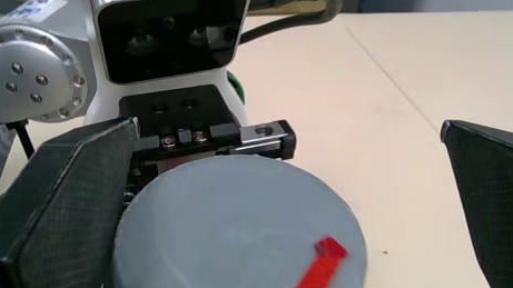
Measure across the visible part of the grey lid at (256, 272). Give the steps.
Actual size ≈ 4.4 cm
Opposite edges: (114, 272), (366, 272)
Apparent size = 366 - 114 = 252 px
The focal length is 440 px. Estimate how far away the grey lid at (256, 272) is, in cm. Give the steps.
Depth = focal length × actual size / apparent size = 440 × 4.4 / 252 = 7.7 cm
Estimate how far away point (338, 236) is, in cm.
8.0
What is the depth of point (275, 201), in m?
0.085
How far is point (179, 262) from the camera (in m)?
0.074
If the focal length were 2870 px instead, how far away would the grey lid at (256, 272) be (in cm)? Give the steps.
Depth = focal length × actual size / apparent size = 2870 × 4.4 / 252 = 50.1 cm
